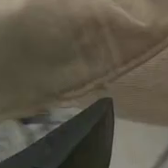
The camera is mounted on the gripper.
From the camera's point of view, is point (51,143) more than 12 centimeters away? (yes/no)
No

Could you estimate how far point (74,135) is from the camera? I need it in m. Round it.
0.08 meters, roughly.

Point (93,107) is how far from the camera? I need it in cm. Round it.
Roughly 10 centimeters.

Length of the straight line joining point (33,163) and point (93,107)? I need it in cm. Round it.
Around 4 centimeters, point to point.

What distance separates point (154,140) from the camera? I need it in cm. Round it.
274 centimeters.

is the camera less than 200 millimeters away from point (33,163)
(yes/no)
Yes

